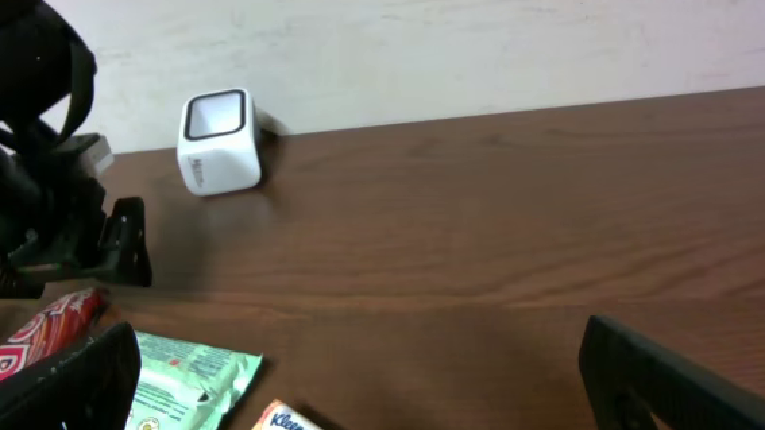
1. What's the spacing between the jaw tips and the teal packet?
20.8 centimetres
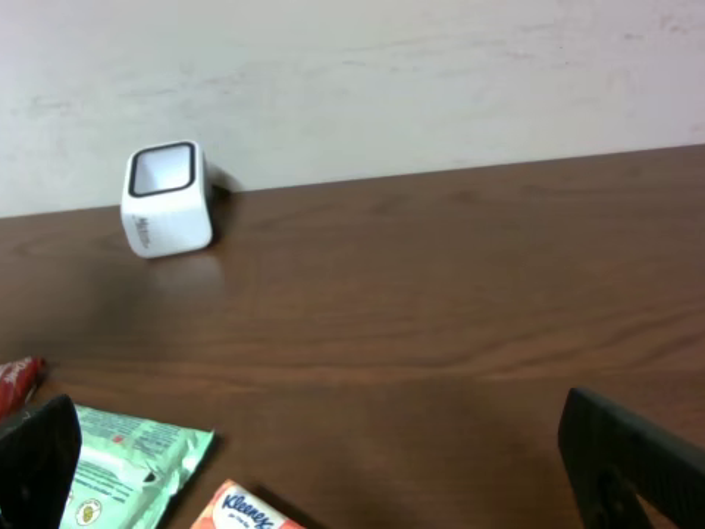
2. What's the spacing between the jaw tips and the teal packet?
20.9 centimetres
